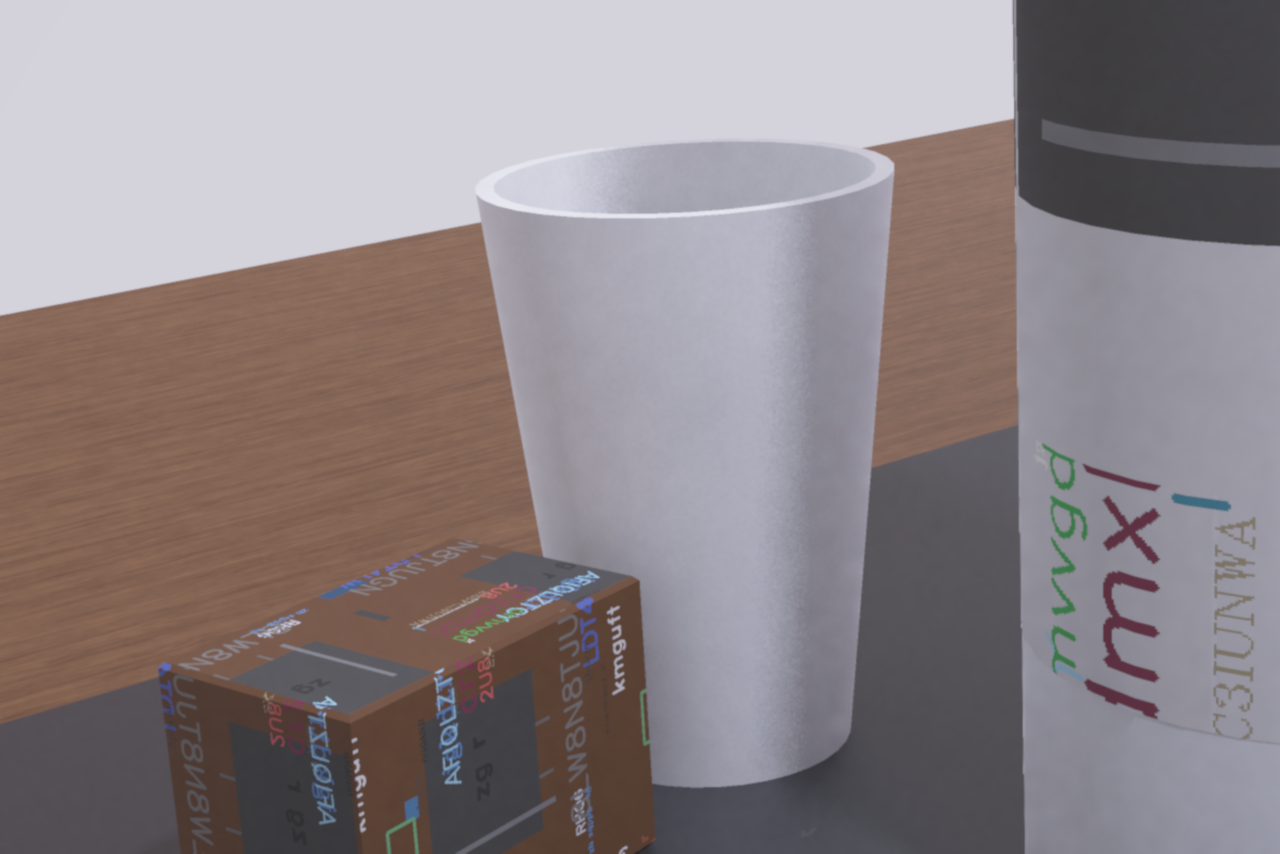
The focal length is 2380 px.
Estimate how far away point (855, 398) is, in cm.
38.2
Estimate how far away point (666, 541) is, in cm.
37.8
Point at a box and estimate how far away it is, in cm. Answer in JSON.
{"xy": [422, 716], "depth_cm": 32.7}
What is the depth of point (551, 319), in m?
0.372
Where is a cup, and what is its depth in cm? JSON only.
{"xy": [706, 418], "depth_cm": 36.9}
